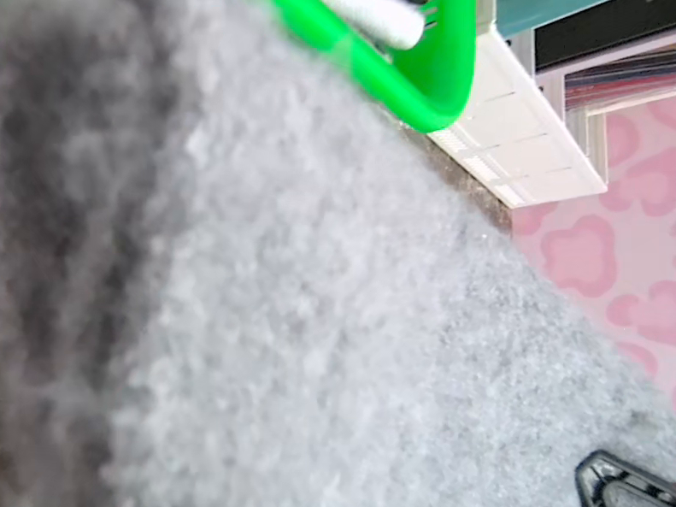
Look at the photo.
Q: Of the point at x=611, y=21 and the point at x=495, y=473, which one is farther from the camera?
1. the point at x=495, y=473
2. the point at x=611, y=21
A: 2.
Q: What's farther from the viewpoint: the point at x=626, y=77 or the point at x=477, y=329?
1. the point at x=626, y=77
2. the point at x=477, y=329
A: 1.
Q: Camera distance of the point at x=657, y=362?
1. 45 centimeters
2. 75 centimeters
A: 2.
Q: How far back from the lens is the point at x=467, y=399?
1. 19 centimeters
2. 11 centimeters
A: 1.
Q: From where this photo was taken, how far away is the point at x=549, y=228?
1. 82 centimeters
2. 46 centimeters
A: 1.
Q: Calculate the distance from the point at x=549, y=228 to the point at x=495, y=473.
1. 65 centimeters
2. 39 centimeters
A: 1.
Q: Length of the straight line joining the point at x=477, y=329 and the point at x=467, y=399 in centimeters? A rough figure will do.
A: 2 centimeters
